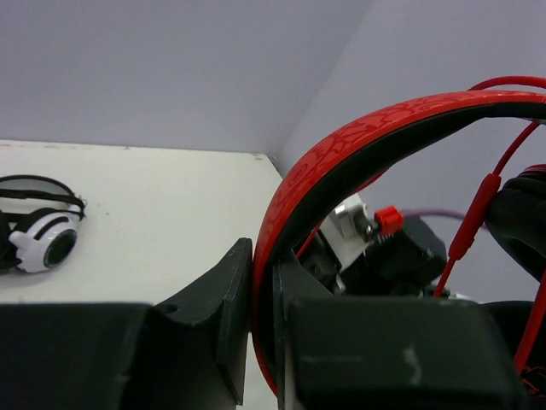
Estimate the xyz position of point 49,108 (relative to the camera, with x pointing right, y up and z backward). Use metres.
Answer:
(-0.445, 0.197, -0.647)

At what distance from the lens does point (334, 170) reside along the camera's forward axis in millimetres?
102

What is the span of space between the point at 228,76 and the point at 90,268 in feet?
1.70

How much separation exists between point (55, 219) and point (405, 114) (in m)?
0.53

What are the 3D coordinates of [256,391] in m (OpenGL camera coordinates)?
(-0.032, -0.307, -0.558)

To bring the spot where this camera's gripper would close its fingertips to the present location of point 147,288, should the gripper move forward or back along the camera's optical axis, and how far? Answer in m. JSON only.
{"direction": "forward", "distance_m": 0.438}

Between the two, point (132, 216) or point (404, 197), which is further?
point (404, 197)

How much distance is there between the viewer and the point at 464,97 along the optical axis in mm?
100

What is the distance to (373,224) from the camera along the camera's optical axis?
0.27m

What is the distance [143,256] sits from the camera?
0.63m

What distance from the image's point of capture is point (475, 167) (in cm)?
67.9

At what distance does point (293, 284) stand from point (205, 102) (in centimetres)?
80.0

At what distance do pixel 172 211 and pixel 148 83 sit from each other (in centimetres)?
27.9

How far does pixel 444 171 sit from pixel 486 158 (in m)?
0.08

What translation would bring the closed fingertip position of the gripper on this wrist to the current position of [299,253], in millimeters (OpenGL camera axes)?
(29, -25, -166)

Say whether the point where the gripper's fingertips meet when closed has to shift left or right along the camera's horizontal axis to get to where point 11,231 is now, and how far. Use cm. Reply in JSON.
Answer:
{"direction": "left", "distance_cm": 35.2}

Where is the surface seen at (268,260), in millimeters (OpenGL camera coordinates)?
(-2, -17, -111)

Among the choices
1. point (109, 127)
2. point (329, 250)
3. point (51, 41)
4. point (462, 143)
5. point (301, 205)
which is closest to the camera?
point (301, 205)

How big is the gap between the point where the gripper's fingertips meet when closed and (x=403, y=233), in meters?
0.20

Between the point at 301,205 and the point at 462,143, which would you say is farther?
the point at 462,143

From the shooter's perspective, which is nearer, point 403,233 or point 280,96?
point 403,233

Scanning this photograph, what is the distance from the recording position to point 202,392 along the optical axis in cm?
6.2

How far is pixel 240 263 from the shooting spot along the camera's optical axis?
0.11 meters

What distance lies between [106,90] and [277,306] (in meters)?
0.74

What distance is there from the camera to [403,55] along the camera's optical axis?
780 mm

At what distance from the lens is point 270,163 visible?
41.94 inches

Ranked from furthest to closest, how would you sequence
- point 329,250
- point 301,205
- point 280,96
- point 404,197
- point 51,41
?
point 280,96, point 404,197, point 51,41, point 329,250, point 301,205
